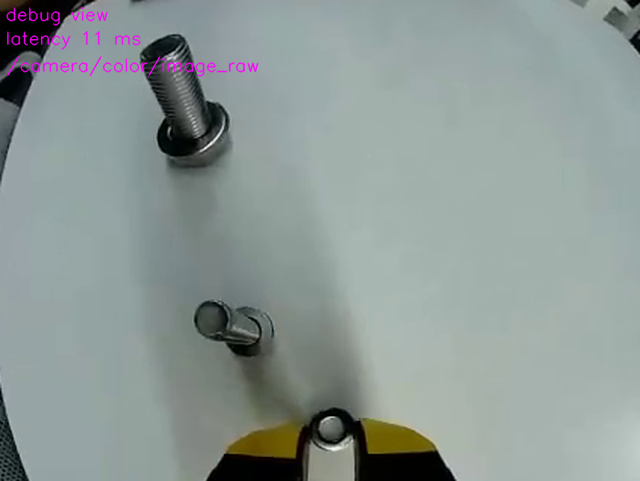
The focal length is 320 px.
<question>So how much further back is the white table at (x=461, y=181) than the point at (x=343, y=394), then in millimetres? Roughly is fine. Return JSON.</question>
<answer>{"result_mm": 41}</answer>
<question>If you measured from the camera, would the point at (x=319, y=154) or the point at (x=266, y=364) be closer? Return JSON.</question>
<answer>{"result": "point at (x=266, y=364)"}</answer>
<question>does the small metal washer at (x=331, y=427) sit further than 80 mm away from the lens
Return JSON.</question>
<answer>{"result": true}</answer>
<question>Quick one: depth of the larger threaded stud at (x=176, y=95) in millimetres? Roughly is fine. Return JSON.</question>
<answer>{"result_mm": 114}</answer>
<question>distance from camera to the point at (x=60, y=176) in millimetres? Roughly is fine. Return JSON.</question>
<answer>{"result_mm": 148}</answer>
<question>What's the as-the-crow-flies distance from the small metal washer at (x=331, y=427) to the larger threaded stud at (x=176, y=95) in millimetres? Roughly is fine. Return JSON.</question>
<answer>{"result_mm": 155}</answer>
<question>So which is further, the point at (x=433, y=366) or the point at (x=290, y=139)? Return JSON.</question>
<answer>{"result": "point at (x=290, y=139)"}</answer>
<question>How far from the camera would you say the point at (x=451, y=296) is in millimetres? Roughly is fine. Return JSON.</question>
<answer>{"result_mm": 142}</answer>
